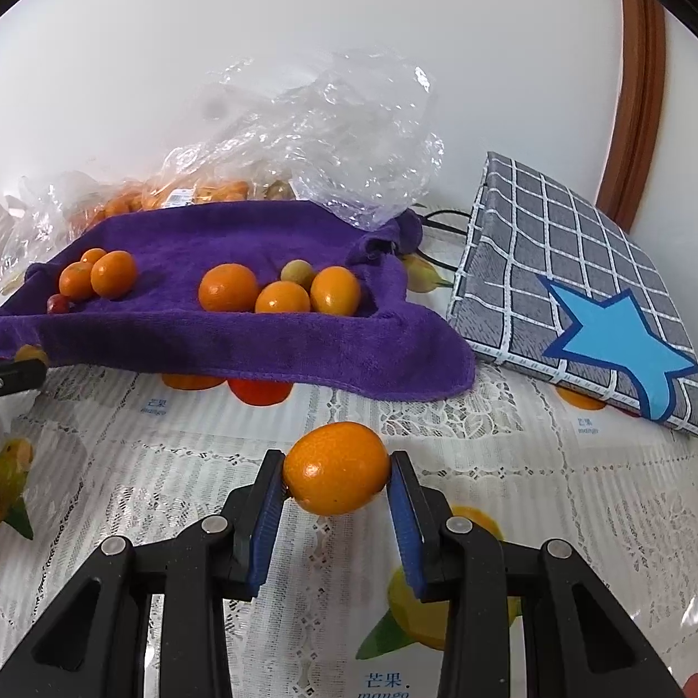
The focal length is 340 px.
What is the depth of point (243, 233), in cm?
31.8
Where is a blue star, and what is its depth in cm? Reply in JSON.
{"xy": [622, 335], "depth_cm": 19.0}
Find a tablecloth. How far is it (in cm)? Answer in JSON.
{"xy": [497, 495], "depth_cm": 13.6}
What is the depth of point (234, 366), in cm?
17.9
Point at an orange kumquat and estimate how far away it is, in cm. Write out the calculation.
Location: (337, 466)
Edge pixels: (291, 494), (382, 442)
Apparent size = √((382 − 291)² + (494 − 442)²) = 105 px
Actual size ≈ 3.4 cm
Distance from the camera = focal length × actual size / apparent size = 340 × 3.4 / 105 = 11.0 cm
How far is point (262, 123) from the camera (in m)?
0.362
